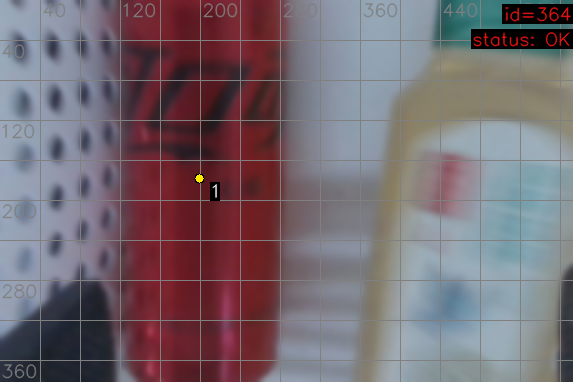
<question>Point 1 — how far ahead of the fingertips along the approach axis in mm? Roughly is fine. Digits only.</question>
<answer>108</answer>
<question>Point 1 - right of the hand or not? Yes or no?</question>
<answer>No.</answer>
